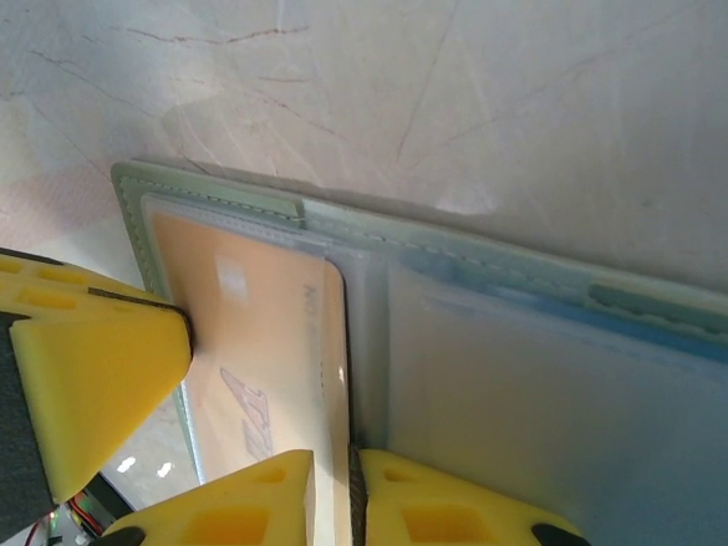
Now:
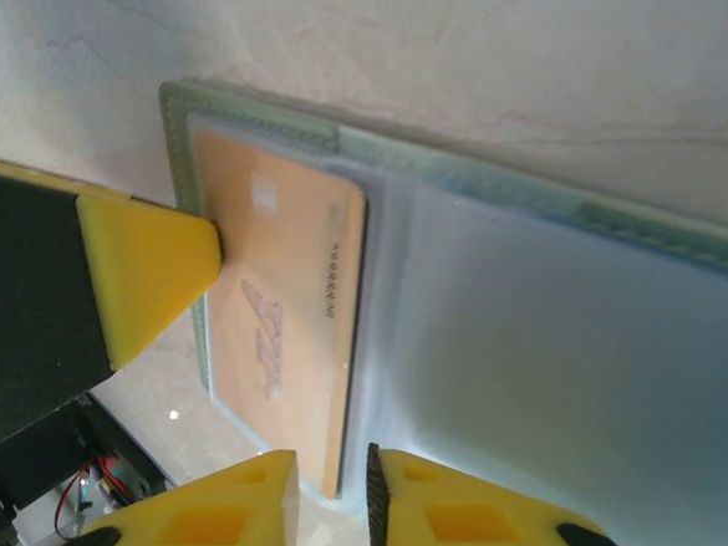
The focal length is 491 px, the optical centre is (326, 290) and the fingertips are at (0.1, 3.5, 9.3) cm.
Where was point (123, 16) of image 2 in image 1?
[66, 79]
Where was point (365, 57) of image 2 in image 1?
[320, 160]
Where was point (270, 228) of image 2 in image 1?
[243, 312]
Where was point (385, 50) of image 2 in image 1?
[341, 157]
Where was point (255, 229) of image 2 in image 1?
[227, 314]
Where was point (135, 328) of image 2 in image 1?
[82, 457]
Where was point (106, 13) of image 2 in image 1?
[47, 73]
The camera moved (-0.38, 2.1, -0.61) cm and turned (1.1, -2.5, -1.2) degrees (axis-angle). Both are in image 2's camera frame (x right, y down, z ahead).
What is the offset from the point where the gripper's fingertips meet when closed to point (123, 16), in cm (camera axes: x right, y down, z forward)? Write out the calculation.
Same point in image 1: (66, 79)
Lens distortion: small
Without the rotation = (66, 79) rotated by (-1.1, 2.5, 1.2) degrees = (99, 89)
Parallax in y = 89 - 16 = 73 px
Pixels from centre = 89 - 290 = -201 px
Depth = (focal length · move down - pixels from centre · move ahead) / parallax = (491 · 2.1 - (-201) · (-0.61)) / 73 = (1031.1 - 122.61) / 73 = 908.49 / 73 = 12.4 cm
Right of the camera = (x - centre x) · depth / focal length = (123 - 326) · 12.4 / 491 = -5.1 cm
Down from the camera = (y - centre y) · depth / focal length = (16 - 290) · 12.4 / 491 = -6.9 cm
Offset = (right, down, depth) - fingertips = (-5.1, -6.9, 12.4) - (0.1, 3.5, 9.3) = (-5.2, -10.4, 3.1) cm
Would the fingertips close on that exact spot? no
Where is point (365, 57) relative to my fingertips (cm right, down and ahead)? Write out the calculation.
Same point in image 1: (320, 160)
Lens distortion: small
Without the rotation = (320, 160) rotated by (-1.1, 2.5, 1.2) degrees = (344, 170)
Parallax in y = 170 - 57 = 113 px
Pixels from centre = 170 - 290 = -120 px
Depth = (focal length · move down - pixels from centre · move ahead) / parallax = (491 · 2.1 - (-120) · (-0.61)) / 113 = (1031.1 - 73.2) / 113 = 957.9 / 113 = 8.5 cm
Right of the camera = (x - centre x) · depth / focal length = (365 - 326) · 8.5 / 491 = 0.7 cm
Down from the camera = (y - centre y) · depth / focal length = (57 - 290) · 8.5 / 491 = -4.0 cm
Offset = (right, down, depth) - fingertips = (0.7, -4.0, 8.5) - (0.1, 3.5, 9.3) = (0.6, -7.5, -0.8) cm
Would the fingertips close on that exact spot? no
